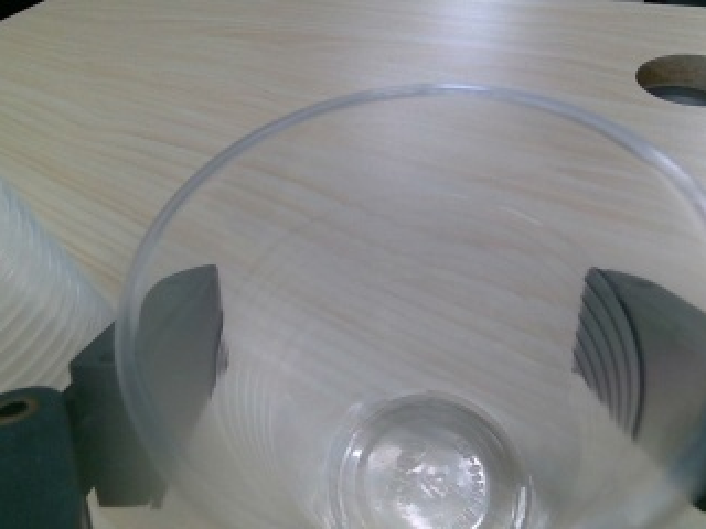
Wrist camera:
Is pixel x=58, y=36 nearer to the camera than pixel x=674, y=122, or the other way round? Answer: pixel x=674, y=122
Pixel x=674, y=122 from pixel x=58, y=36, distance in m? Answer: approximately 0.443 metres
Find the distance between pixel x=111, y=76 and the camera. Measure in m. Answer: approximately 0.324 metres
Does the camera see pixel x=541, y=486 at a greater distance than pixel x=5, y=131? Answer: no
